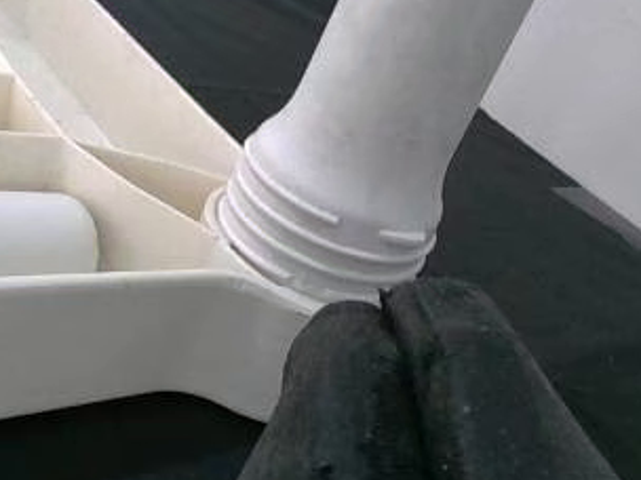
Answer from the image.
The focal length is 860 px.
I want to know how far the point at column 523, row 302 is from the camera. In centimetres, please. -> Roughly 39.4 cm.
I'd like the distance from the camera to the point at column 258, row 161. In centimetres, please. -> Roughly 22.6 cm.
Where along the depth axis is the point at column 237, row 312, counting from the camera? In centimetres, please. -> Roughly 21.6 cm.
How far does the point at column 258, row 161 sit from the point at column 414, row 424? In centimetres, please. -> Roughly 16.1 cm.
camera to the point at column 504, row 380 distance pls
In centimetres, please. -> Roughly 7.1 cm.
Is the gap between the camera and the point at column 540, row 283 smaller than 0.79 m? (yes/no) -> Yes.
